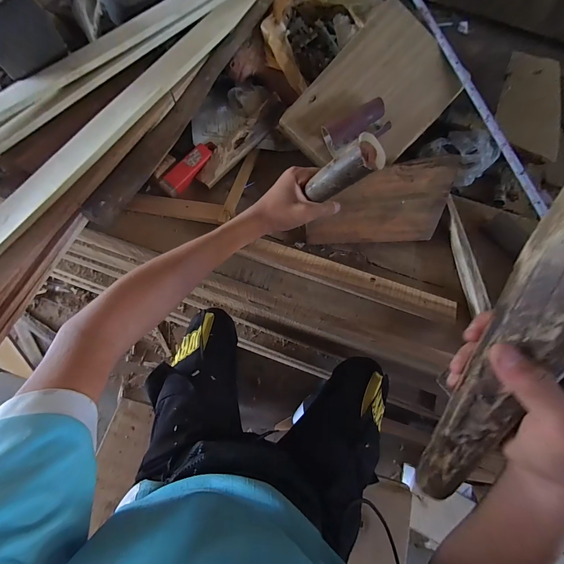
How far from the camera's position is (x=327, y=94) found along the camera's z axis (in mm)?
482

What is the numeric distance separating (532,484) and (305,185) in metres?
0.305

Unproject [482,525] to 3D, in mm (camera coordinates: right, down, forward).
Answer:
(154, 186, 223)

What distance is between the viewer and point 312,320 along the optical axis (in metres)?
0.537

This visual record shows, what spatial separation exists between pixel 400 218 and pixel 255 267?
252 mm

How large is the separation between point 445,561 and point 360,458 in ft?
0.781

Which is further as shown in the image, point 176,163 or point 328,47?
point 328,47

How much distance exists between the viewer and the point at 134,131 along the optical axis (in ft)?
1.502

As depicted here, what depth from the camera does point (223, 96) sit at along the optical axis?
543mm

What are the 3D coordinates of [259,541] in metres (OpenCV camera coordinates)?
(-0.018, 0.211, 0.237)

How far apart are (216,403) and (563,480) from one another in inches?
17.14

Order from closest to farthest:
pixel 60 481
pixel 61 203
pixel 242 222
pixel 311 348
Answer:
1. pixel 60 481
2. pixel 242 222
3. pixel 61 203
4. pixel 311 348

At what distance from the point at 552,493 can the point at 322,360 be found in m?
0.629

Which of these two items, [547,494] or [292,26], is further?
[292,26]

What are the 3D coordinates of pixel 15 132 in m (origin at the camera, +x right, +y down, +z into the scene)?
(-0.421, -0.236, 0.461)

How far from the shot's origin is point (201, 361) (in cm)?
52.7

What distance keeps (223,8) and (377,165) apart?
0.465 m

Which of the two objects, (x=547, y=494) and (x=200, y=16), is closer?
(x=547, y=494)

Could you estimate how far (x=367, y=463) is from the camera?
486mm

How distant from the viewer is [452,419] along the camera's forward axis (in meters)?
0.208

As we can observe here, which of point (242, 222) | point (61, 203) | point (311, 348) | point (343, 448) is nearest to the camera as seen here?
point (242, 222)

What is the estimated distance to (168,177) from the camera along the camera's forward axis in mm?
486

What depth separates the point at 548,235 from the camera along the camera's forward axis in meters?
0.146
